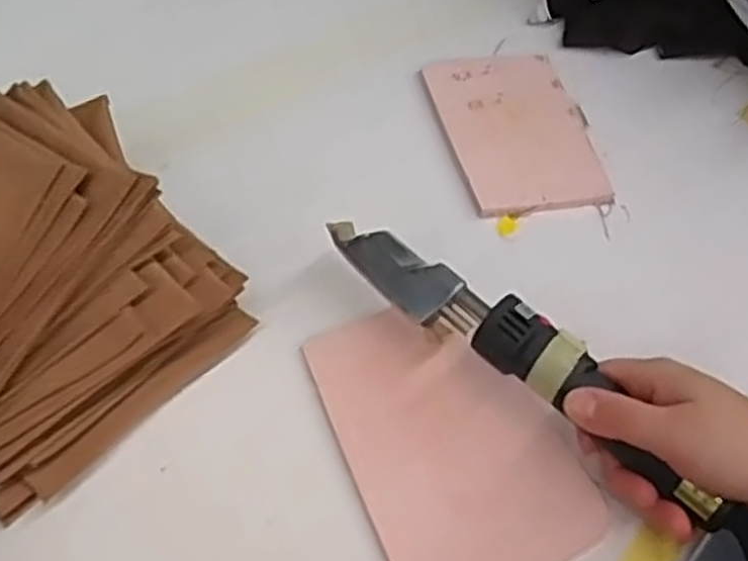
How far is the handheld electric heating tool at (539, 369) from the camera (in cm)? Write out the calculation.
Edges: (329, 224), (726, 509)
Real size parallel to the image plane ≈ 27.2 cm
Size in the image = √((726 - 329)² + (509 - 224)²) = 489 px
Focal length ≈ 800 px
Distance from the camera = focal length · real size / size in the image = 800 · 27.2 / 489 = 44.5 cm
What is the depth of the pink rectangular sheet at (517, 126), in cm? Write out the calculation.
Edges: (422, 69), (613, 200)
Real size parallel to the image plane ≈ 18.5 cm
Size in the image = √((613 - 422)² + (200 - 69)²) = 232 px
Distance from the camera = focal length · real size / size in the image = 800 · 18.5 / 232 = 63.8 cm
